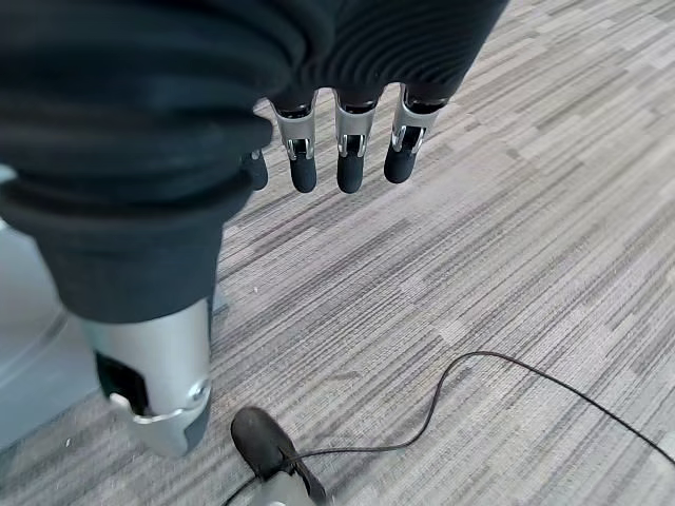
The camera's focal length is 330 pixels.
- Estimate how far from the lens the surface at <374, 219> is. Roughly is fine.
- around 68 cm
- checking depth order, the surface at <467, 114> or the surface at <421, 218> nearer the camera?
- the surface at <421, 218>
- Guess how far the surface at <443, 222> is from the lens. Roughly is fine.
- around 68 cm
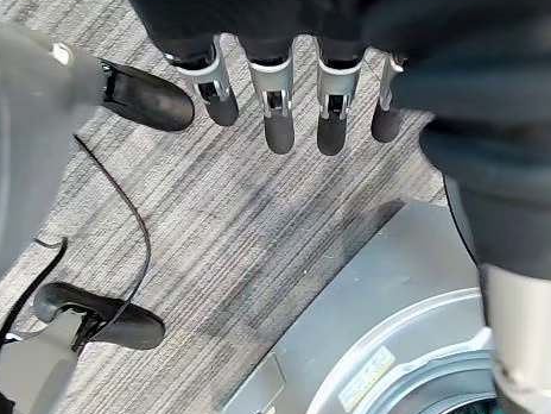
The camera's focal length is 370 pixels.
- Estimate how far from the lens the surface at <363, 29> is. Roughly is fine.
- around 7 cm
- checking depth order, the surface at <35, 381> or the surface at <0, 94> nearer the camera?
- the surface at <0, 94>
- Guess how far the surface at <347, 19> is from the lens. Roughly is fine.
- around 7 cm
